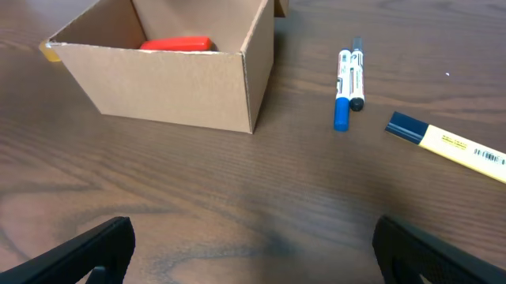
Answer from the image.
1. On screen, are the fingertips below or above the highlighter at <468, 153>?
Below
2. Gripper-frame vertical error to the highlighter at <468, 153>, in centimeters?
3.4 cm down
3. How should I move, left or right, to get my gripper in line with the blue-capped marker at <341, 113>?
Right
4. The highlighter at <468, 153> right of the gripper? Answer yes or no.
Yes
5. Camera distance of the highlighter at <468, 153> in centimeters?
22.8 cm
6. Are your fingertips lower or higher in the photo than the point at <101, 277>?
Higher
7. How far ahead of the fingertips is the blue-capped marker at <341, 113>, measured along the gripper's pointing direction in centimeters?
18.6 cm
